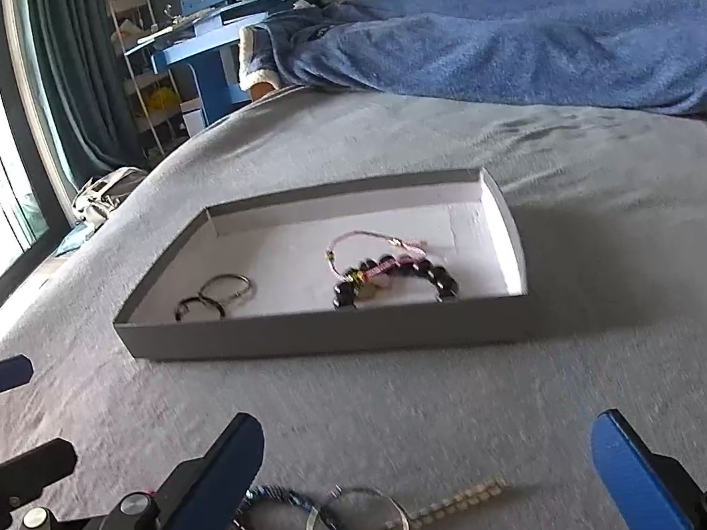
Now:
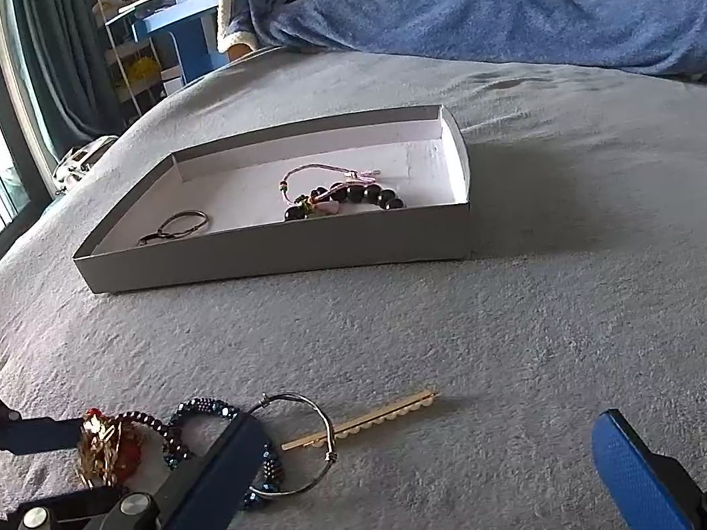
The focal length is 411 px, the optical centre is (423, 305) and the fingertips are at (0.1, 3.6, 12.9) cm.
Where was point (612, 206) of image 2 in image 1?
[652, 276]
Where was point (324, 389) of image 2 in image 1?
[395, 480]
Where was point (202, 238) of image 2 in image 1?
[254, 318]
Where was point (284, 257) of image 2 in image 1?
[341, 339]
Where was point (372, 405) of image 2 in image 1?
[444, 495]
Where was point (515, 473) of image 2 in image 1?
out of view
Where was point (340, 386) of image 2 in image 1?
[411, 476]
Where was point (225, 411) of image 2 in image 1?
[295, 499]
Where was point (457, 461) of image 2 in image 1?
out of view
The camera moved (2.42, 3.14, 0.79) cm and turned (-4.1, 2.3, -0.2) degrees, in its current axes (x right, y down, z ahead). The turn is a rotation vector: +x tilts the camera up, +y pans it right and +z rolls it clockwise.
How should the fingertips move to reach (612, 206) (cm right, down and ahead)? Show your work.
Same point in image 1: (652, 276)
Lens distortion: too large to triangulate
Depth ≈ 27.5 cm
Right of the camera ≈ 14.0 cm
Down from the camera ≈ -7.3 cm
Offset = (right, down, depth) − fingertips = (14.0, -7.3, 27.5) − (0.1, 3.6, 12.9) = (13.9, -10.9, 14.6) cm
If I closed now, would that point be between the fingertips? no
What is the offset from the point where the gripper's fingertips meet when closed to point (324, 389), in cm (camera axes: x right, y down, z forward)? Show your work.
Same point in image 1: (395, 480)
Lens distortion: too large to triangulate
Depth ≈ 18.1 cm
Right of the camera ≈ -4.5 cm
Down from the camera ≈ 3.9 cm
Offset = (right, down, depth) − fingertips = (-4.5, 3.9, 18.1) − (0.1, 3.6, 12.9) = (-4.6, 0.3, 5.2) cm
If I closed now, would that point be between the fingertips? no
